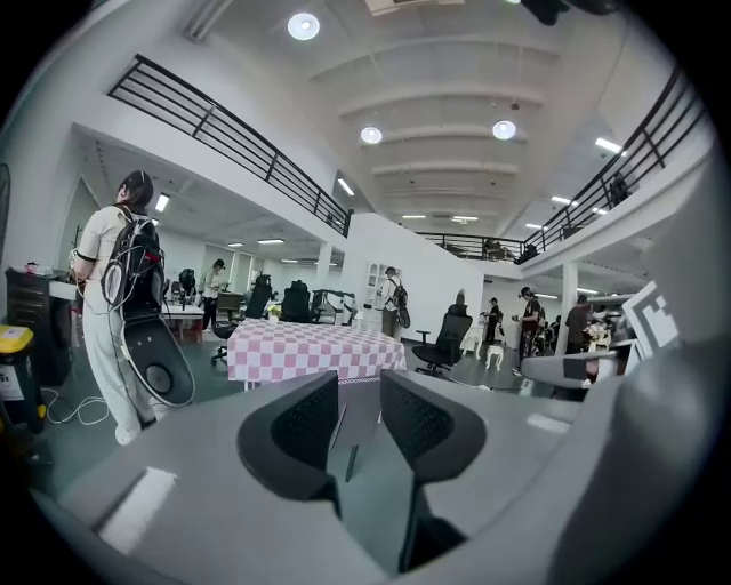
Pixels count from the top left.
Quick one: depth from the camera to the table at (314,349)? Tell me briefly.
3.2 feet, roughly.
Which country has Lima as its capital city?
Peru
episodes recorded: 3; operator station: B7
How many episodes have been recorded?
3 episodes have been recorded.
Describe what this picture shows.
A wide fisheye view from a gripper shows a large white indoor hall with an upper level, where several people stand among tables and office chairs.
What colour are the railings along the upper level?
The railings are black.
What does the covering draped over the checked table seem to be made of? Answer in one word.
Fabric
